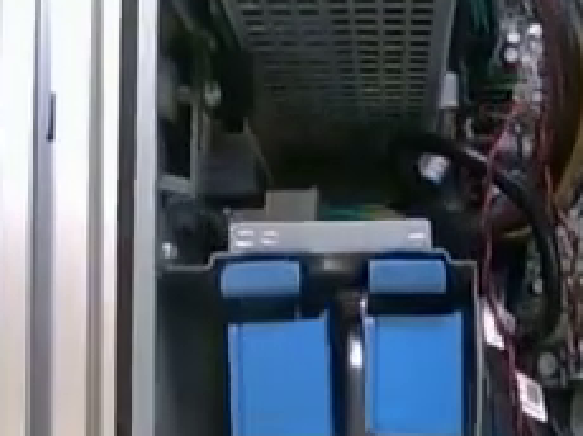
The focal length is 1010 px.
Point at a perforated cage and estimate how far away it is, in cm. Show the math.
Position in the image: (345, 59)
Opposite edges: (254, 67), (441, 61)
Size in the image = √((441 − 254)² + (67 − 61)²) = 187 px
Physical size ≈ 5.0 cm
Depth = focal length × physical size / size in the image = 1010 × 5.0 / 187 = 27.0 cm
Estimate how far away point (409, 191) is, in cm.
33.6
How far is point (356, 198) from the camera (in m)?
0.361
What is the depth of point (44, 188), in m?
0.383
